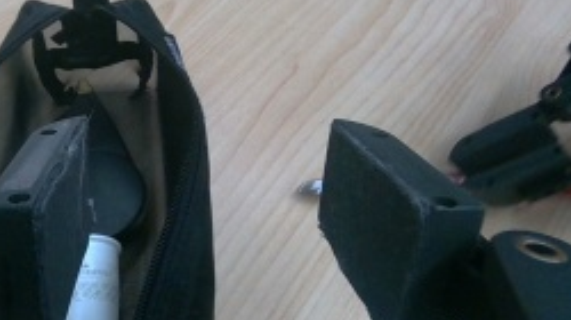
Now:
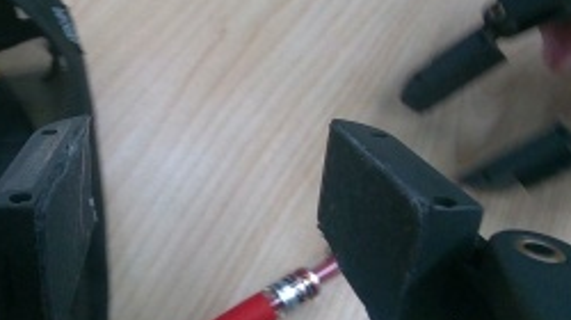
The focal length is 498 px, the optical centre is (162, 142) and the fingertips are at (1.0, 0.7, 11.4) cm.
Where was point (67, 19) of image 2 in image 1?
[175, 47]
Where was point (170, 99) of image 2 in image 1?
[245, 125]
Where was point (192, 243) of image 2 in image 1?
[264, 259]
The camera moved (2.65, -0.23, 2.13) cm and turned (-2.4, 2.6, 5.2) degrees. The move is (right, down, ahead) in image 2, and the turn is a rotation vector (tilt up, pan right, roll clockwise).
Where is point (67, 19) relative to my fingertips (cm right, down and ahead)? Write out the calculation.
In image 1: (175, 47)
Lens distortion: small
With the camera's turn undone = (175, 47) rotated by (2.4, -2.6, -5.2) degrees = (143, 25)
Disparity in x = 143 - 67 = 76 px
Pixels from centre = 143 - 162 = -19 px
Depth = (focal length * move right - pixels from centre * move ahead) / disparity = (498 * 2.65 - (-19) * 2.13) / 76 = (1319.7 - (-40.47)) / 76 = 1360.17 / 76 = 17.9 cm
Right of the camera = (x - centre x) * depth / focal length = (67 - 162) * 17.9 / 498 = -3.4 cm
Down from the camera = (y - centre y) * depth / focal length = (19 - 142) * 17.9 / 498 = -4.4 cm
From the fingertips = (right, down, depth) - fingertips = (-3.4, -4.4, 17.9) - (1.0, 0.7, 11.4) = (-4.4, -5.1, 6.5) cm
Would the fingertips close on that exact spot? no
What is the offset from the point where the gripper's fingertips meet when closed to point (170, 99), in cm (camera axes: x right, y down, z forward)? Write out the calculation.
In image 1: (245, 125)
Lens distortion: small
With the camera's turn undone = (245, 125) rotated by (2.4, -2.6, -5.2) degrees = (219, 98)
Disparity in x = 219 - 170 = 49 px
Pixels from centre = 219 - 162 = 57 px
Depth = (focal length * move right - pixels from centre * move ahead) / disparity = (498 * 2.65 - 57 * 2.13) / 49 = (1319.7 - 121.41) / 49 = 1198.29 / 49 = 24.5 cm
Right of the camera = (x - centre x) * depth / focal length = (170 - 162) * 24.5 / 498 = 0.4 cm
Down from the camera = (y - centre y) * depth / focal length = (99 - 142) * 24.5 / 498 = -2.1 cm
From the fingertips = (right, down, depth) - fingertips = (0.4, -2.1, 24.5) - (1.0, 0.7, 11.4) = (-0.6, -2.8, 13.1) cm
Would the fingertips close on that exact spot? no
